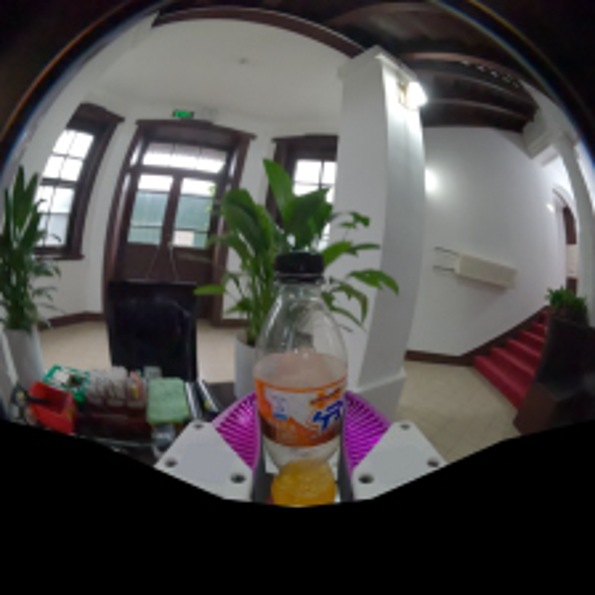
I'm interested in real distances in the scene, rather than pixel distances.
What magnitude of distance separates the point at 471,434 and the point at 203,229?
410.2cm

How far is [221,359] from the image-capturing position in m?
2.220

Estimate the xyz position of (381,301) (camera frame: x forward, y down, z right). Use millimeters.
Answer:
(1121, 26, 414)

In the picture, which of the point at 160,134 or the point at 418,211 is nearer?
the point at 418,211

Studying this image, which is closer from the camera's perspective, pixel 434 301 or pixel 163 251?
pixel 434 301

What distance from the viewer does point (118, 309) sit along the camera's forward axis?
697 mm

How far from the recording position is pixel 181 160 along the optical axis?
9.348ft

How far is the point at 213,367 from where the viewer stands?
6.594 feet

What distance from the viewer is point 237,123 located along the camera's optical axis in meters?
2.754

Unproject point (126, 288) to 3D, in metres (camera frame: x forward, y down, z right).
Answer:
(0.768, -0.033, -0.721)

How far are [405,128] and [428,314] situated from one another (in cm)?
240.4

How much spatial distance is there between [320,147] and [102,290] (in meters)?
3.859

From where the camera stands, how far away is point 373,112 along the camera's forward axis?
1.055 metres

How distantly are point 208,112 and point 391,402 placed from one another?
165.75 inches

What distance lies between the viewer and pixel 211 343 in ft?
8.522

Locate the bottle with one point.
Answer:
(304, 399)

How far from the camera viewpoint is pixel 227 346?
2606mm

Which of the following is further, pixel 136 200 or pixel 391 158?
pixel 136 200
